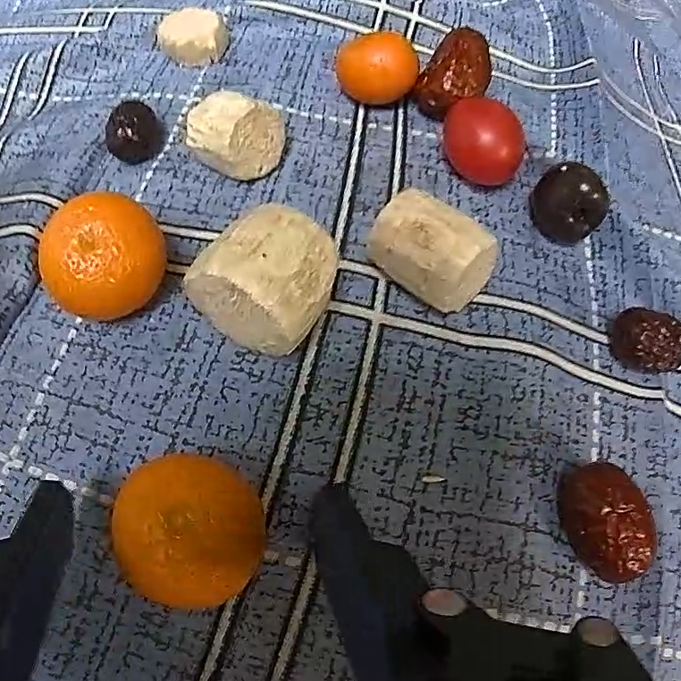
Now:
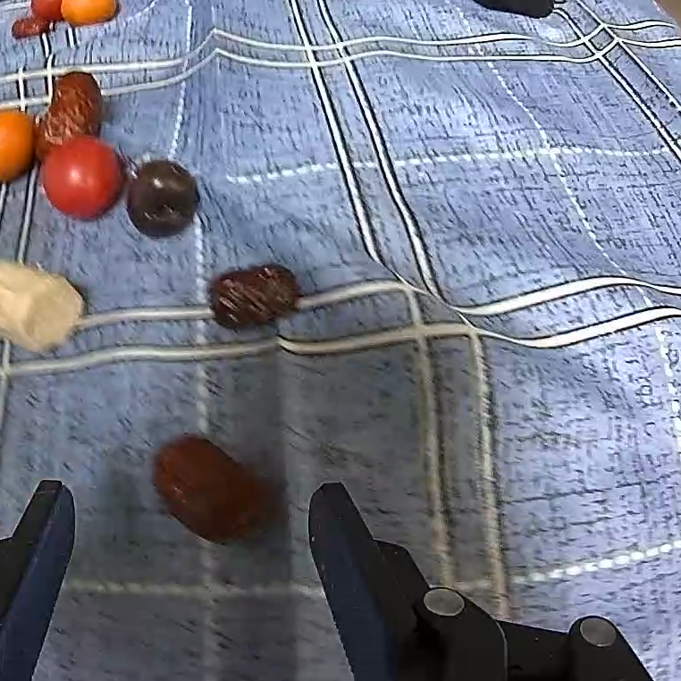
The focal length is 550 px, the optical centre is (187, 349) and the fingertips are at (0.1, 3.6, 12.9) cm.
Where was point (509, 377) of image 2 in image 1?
out of view
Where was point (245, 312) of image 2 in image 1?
[651, 354]
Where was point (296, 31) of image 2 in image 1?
[643, 95]
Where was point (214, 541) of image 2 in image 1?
[605, 580]
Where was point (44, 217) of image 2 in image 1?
[420, 163]
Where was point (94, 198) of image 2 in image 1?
[503, 170]
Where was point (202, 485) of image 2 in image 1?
[640, 524]
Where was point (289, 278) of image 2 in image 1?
out of view
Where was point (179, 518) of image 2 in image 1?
[572, 546]
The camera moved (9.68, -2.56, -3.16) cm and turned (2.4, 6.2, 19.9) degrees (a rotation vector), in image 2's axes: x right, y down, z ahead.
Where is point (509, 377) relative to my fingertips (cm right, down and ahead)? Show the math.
In image 1: out of view, so can't triangulate
Depth by eye ~ 13.6 cm
Right of the camera ~ 9.1 cm
Down from the camera ~ 0.8 cm
Offset = (right, down, depth) - fingertips = (9.1, 0.8, 13.6) - (0.1, 3.6, 12.9) = (9.0, -2.8, 0.7) cm
Between the fingers? no
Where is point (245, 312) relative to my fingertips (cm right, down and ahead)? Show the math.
In image 1: (651, 354)
Lens distortion: too large to triangulate
Depth by eye ~ 16.2 cm
Right of the camera = (x - centre x) * depth / focal length = (245 - 187) * 16.2 / 550 = 1.7 cm
Down from the camera = (y - centre y) * depth / focal length = (312 - 349) * 16.2 / 550 = -1.1 cm
Offset = (right, down, depth) - fingertips = (1.7, -1.1, 16.2) - (0.1, 3.6, 12.9) = (1.6, -4.7, 3.3) cm
Between the fingers? no
